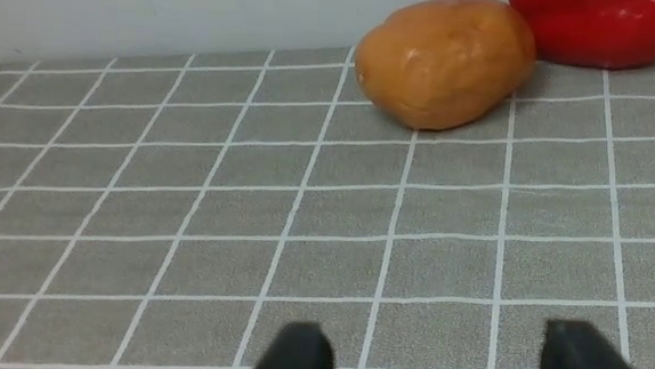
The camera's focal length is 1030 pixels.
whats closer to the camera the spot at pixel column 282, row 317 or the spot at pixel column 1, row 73 The spot at pixel column 282, row 317 is nearer.
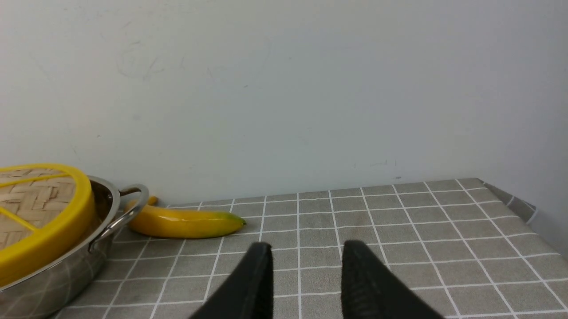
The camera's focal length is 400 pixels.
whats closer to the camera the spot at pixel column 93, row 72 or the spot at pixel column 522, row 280 The spot at pixel column 522, row 280 is nearer.
